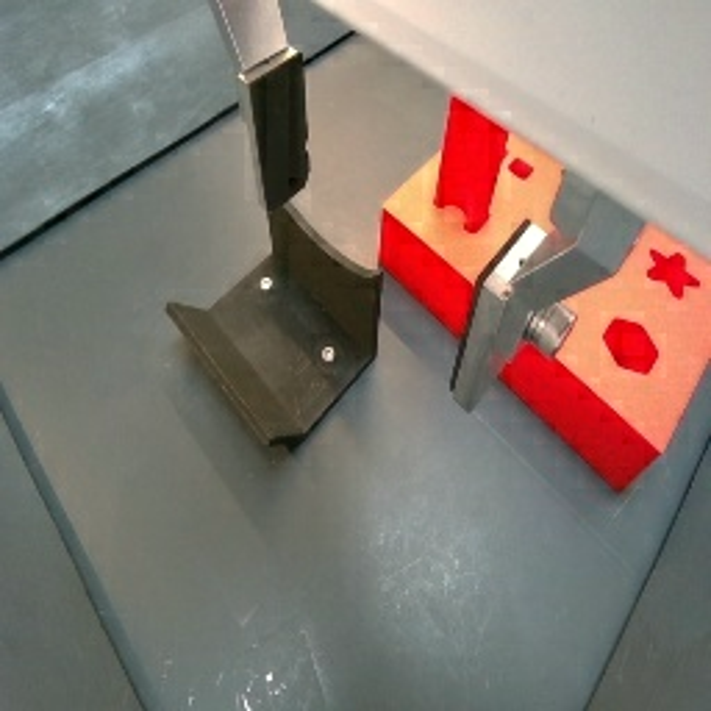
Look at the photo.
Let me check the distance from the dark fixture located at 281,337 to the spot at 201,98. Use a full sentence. Between the dark fixture located at 281,337 and the spot at 201,98, the distance is 10.0 in.
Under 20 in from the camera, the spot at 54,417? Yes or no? Yes
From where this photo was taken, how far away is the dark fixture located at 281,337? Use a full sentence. From where the picture was taken, the dark fixture located at 281,337 is about 13.6 in away.
